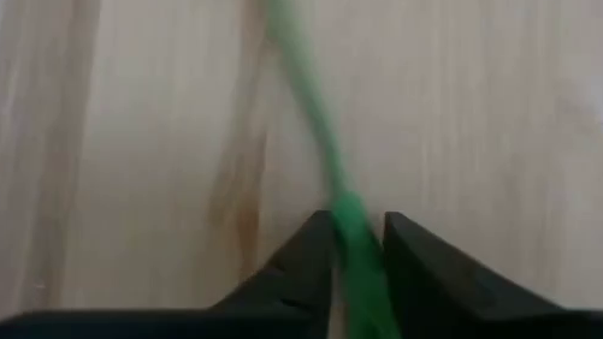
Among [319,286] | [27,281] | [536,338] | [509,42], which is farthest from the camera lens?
[509,42]

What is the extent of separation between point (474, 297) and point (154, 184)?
8.0cm

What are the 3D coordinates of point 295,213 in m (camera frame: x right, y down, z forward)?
(-0.001, 0.012, 0.108)

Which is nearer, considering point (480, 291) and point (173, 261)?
point (480, 291)

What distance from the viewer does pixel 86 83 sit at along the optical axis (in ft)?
0.335

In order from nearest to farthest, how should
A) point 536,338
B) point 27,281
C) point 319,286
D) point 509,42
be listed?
point 536,338, point 319,286, point 27,281, point 509,42

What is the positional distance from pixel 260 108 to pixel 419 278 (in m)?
0.060

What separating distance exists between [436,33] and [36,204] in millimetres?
119

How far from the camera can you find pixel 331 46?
111 millimetres

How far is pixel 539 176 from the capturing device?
120 millimetres

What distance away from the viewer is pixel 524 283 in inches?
4.63

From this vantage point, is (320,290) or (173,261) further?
(173,261)

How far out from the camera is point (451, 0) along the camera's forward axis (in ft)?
0.385

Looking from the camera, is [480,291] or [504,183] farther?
[504,183]

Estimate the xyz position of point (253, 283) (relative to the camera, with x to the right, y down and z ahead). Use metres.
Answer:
(-0.008, 0.019, 0.066)

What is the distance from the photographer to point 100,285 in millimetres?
101

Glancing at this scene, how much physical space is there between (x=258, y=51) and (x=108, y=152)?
4.7 centimetres

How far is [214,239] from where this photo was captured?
0.105m

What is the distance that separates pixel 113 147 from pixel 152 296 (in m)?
0.040

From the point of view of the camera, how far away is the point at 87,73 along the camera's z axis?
0.335ft

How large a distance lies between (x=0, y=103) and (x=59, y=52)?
0.019 metres

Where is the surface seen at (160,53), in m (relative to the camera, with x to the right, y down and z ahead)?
(-0.037, -0.031, 0.105)

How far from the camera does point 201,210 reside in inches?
4.13
